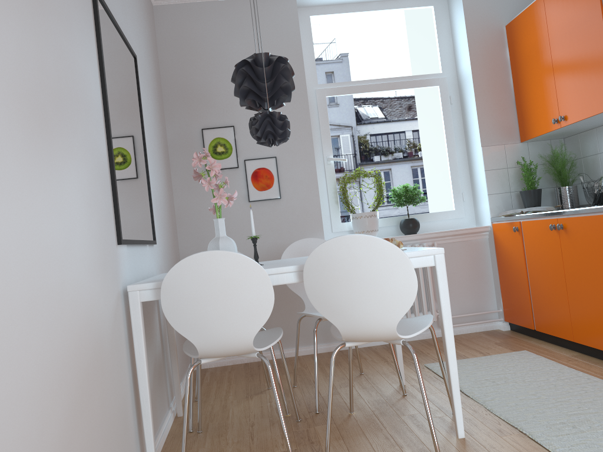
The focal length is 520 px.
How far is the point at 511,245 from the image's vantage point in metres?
3.73

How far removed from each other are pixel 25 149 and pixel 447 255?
11.1 ft

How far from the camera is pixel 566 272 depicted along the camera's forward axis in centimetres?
311

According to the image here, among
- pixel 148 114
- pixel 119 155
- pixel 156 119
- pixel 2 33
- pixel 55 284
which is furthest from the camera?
pixel 156 119

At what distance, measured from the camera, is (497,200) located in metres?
4.01

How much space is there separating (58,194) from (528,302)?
3.20 m

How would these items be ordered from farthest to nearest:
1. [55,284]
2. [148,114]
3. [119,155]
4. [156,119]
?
[156,119]
[148,114]
[119,155]
[55,284]

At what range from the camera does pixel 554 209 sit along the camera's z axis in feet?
12.1

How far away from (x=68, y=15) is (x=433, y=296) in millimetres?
3087

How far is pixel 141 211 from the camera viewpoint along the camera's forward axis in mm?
2553

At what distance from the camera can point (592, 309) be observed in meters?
2.92

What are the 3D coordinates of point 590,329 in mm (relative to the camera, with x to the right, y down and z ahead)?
(1725, 620, 2950)

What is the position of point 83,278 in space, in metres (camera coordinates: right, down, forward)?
(-0.62, 0.18, 1.60)

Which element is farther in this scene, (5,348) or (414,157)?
(414,157)

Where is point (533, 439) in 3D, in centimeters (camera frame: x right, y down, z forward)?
(95, 84, 201)

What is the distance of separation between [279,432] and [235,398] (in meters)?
0.67

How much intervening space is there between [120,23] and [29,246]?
176cm

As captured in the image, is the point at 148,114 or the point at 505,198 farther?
the point at 505,198

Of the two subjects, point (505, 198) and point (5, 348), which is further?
point (505, 198)

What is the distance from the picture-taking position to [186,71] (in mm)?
3961

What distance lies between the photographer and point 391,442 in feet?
7.01

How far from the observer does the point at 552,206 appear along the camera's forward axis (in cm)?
404

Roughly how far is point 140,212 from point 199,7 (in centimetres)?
215
